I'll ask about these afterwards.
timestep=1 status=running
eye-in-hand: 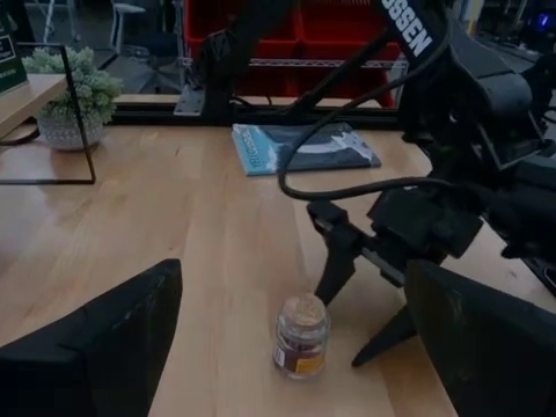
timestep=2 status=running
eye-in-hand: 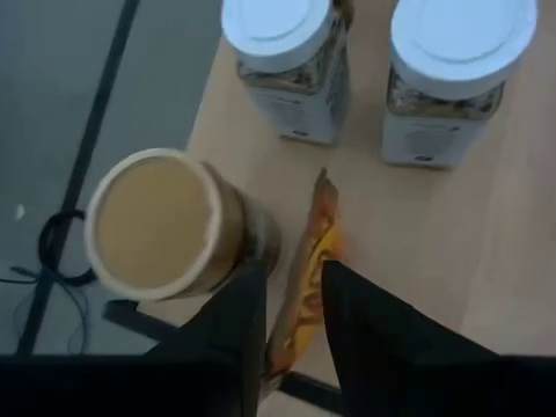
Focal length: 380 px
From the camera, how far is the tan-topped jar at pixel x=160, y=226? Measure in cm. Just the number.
13.7
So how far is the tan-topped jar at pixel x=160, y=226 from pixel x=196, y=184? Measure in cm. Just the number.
2.1
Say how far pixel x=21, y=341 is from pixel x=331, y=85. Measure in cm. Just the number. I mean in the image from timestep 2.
145.9
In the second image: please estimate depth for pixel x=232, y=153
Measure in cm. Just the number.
25.0
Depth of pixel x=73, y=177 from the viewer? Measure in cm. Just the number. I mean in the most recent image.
129.6
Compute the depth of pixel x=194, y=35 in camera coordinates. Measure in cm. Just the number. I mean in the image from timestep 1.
194.7
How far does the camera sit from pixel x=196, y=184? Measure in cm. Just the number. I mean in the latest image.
13.5
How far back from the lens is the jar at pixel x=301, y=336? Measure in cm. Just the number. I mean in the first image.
25.9
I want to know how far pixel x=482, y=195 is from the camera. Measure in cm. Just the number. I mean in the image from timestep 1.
28.7
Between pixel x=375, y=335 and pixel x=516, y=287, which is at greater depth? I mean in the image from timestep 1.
pixel x=516, y=287
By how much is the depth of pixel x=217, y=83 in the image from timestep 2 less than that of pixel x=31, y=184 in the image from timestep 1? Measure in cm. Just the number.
22.4
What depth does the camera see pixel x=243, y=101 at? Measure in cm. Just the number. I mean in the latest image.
25.6
